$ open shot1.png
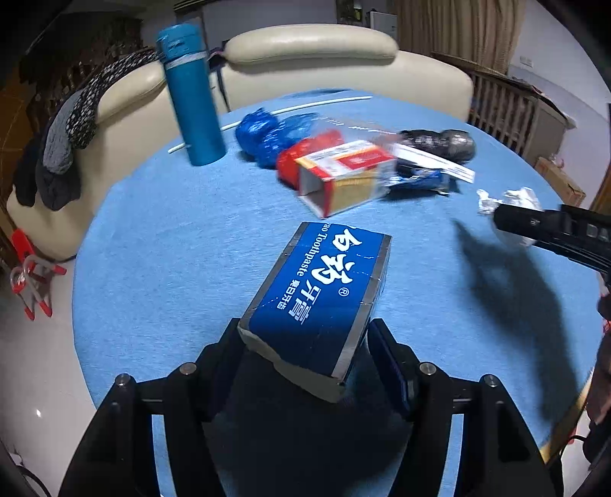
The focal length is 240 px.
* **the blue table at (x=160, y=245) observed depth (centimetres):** 21
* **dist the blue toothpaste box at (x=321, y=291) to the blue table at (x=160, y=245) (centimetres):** 19
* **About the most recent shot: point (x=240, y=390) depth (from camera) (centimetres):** 12
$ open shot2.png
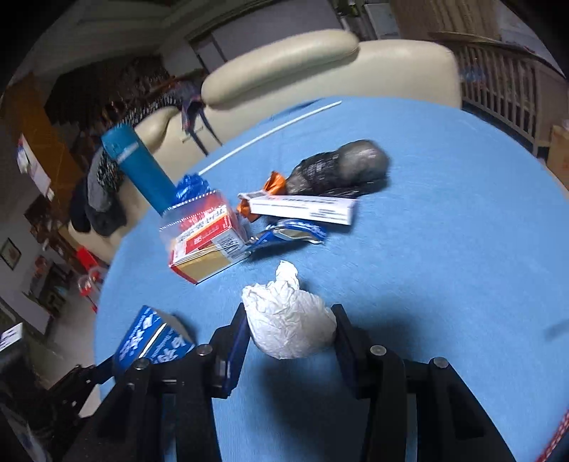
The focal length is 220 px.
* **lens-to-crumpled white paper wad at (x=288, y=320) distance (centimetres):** 9
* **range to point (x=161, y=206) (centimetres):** 37
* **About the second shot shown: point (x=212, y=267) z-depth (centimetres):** 23
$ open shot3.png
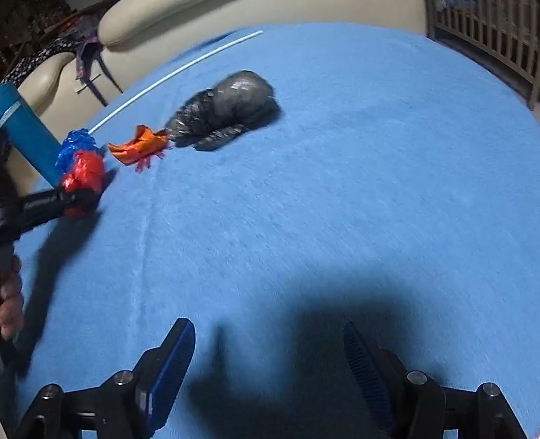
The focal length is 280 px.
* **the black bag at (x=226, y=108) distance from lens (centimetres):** 23
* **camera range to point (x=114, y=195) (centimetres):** 28
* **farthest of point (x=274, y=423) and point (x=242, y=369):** point (x=242, y=369)
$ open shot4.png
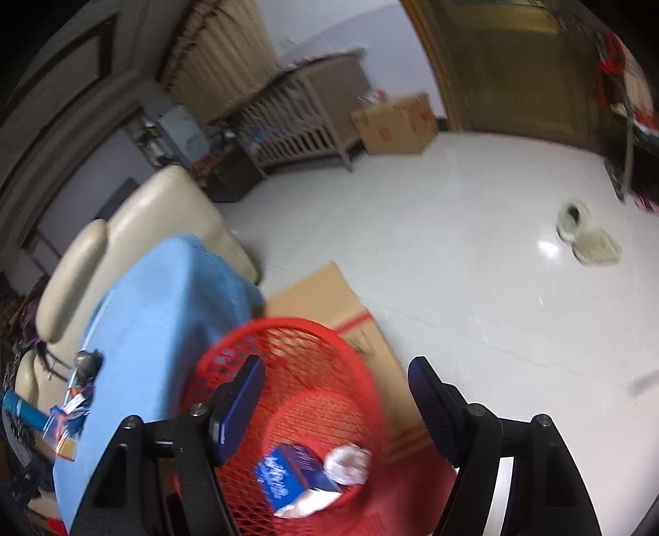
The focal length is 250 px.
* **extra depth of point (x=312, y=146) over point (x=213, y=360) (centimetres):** 145
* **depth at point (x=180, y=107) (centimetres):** 292
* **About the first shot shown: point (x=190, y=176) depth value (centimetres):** 29
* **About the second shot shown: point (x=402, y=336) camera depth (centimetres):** 13
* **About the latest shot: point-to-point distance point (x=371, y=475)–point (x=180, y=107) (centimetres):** 506
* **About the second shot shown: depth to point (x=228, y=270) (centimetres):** 23
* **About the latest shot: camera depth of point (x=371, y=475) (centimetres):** 14
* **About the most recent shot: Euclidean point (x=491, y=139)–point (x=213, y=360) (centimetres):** 199
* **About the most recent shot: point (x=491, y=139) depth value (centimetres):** 129
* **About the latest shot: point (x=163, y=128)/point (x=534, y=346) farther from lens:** point (x=163, y=128)
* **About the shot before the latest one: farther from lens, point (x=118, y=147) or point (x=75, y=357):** point (x=118, y=147)
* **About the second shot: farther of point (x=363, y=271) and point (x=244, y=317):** point (x=363, y=271)
